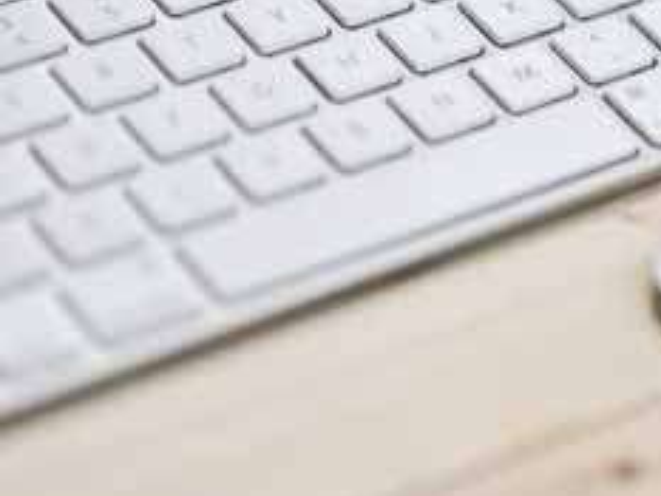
the spacebar key seen at column 409, row 196 maximum length (inches): 3.3
depth reading for the spacebar key seen at column 409, row 196 (inches): 26.4
